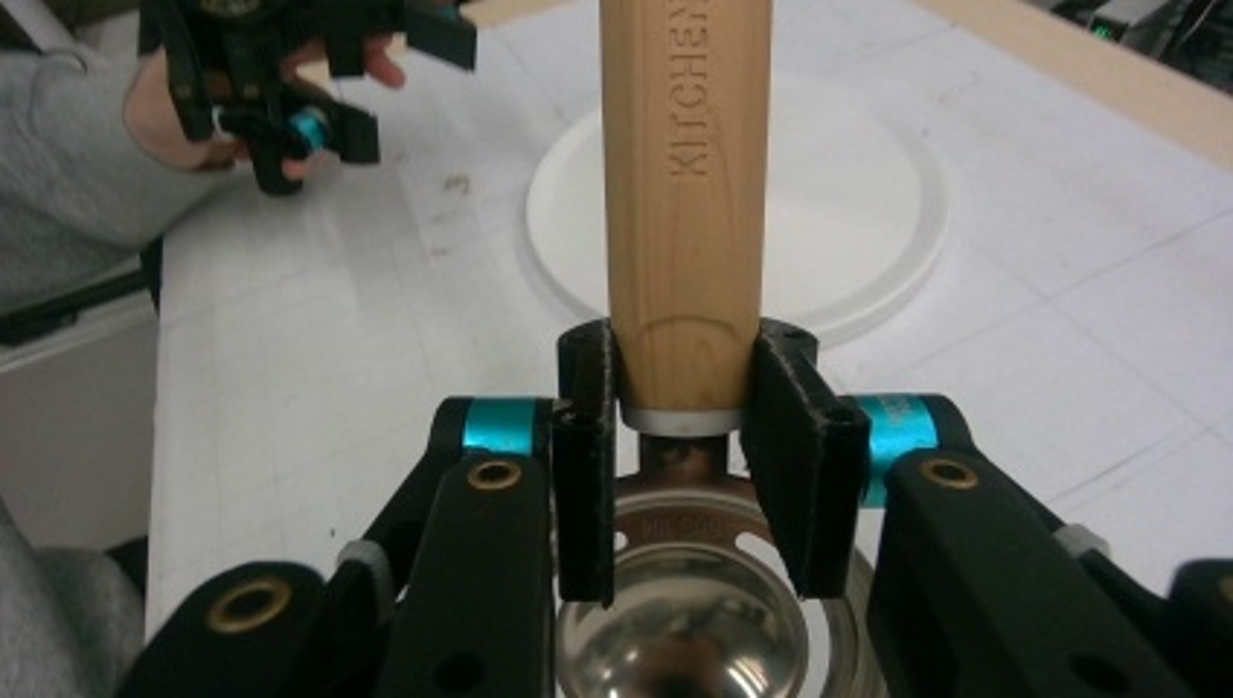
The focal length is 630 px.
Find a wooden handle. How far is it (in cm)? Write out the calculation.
Location: (687, 47)
Edges: (609, 218), (763, 218)
Apparent size = 763 - 609 = 154 px
Physical size ≈ 2.3 cm
Depth = focal length · physical size / apparent size = 630 · 2.3 / 154 = 9.4 cm
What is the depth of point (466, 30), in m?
0.319
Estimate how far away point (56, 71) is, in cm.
30.7
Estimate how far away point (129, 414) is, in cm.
117.7
